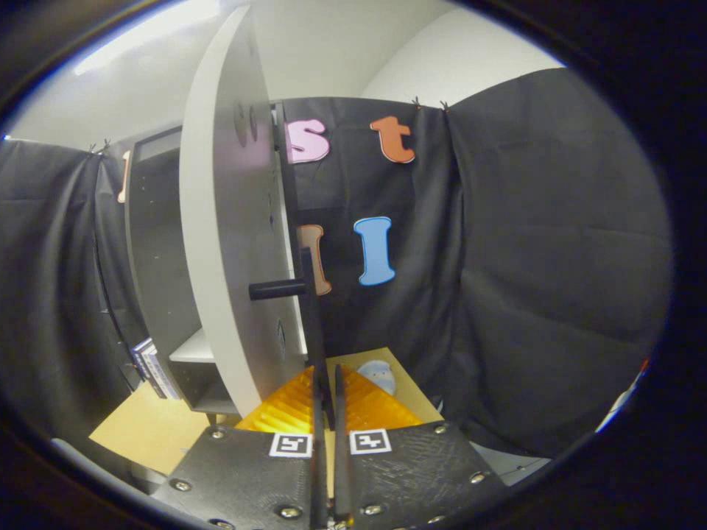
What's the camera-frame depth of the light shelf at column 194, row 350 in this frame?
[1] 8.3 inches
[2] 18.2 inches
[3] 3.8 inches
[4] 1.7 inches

[2] 18.2 inches

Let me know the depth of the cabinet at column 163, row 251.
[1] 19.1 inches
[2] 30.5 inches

[1] 19.1 inches

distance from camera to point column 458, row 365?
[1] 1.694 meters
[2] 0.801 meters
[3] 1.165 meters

[3] 1.165 meters

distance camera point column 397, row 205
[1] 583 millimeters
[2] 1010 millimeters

[2] 1010 millimeters

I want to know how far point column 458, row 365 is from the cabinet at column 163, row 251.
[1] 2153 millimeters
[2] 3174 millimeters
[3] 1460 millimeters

[3] 1460 millimeters

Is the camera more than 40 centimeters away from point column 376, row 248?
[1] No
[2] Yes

[2] Yes

